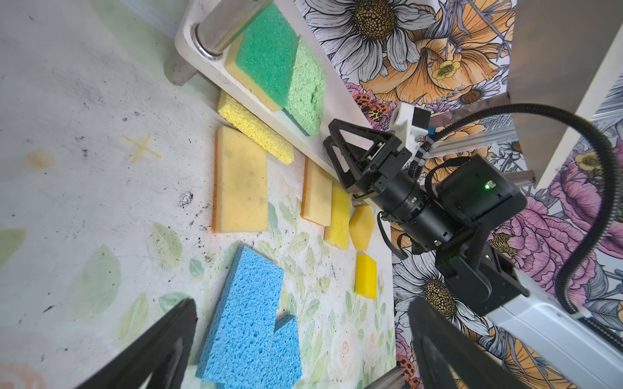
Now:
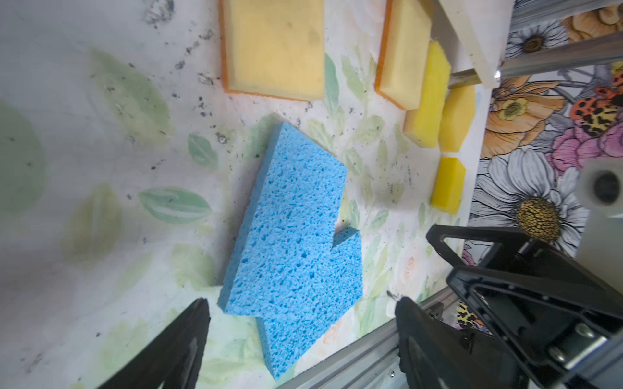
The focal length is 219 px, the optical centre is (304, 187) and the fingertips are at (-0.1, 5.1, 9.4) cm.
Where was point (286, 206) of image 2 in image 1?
[244, 299]
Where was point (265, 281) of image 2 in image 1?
[229, 354]
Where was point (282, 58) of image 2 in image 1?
[245, 215]
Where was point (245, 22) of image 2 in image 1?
[227, 202]
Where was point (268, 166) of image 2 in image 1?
[234, 274]
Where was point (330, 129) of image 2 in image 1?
[272, 245]
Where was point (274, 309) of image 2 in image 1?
[234, 377]
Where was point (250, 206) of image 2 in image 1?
[221, 301]
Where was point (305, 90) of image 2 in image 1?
[256, 228]
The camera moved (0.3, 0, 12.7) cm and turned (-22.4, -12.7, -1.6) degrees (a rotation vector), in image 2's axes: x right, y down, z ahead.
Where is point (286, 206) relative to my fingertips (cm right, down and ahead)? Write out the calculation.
Same point in image 1: (244, 299)
Lens distortion: small, but non-square pixels can throw off triangulation
Depth ≈ 15.3 cm
Right of the camera = (x − centre x) × depth / focal length = (286 − 304) × 15.3 / 219 = -1.3 cm
Down from the camera = (y − centre y) × depth / focal length = (206 − 187) × 15.3 / 219 = 1.3 cm
Offset = (right, down, depth) − fingertips = (-1.3, 1.3, 15.3) − (-0.1, 5.1, 9.4) = (-1.2, -3.8, 5.9) cm
Is that point where the fingertips would close? no
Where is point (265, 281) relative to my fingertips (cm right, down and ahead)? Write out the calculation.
Same point in image 1: (229, 354)
Lens distortion: small, but non-square pixels can throw off triangulation
Depth ≈ 14.2 cm
Right of the camera ≈ -2.5 cm
Down from the camera ≈ 5.7 cm
Offset = (right, down, depth) − fingertips = (-2.5, 5.7, 14.2) − (-0.1, 5.1, 9.4) = (-2.4, 0.6, 4.8) cm
Is that point where the fingertips would close? no
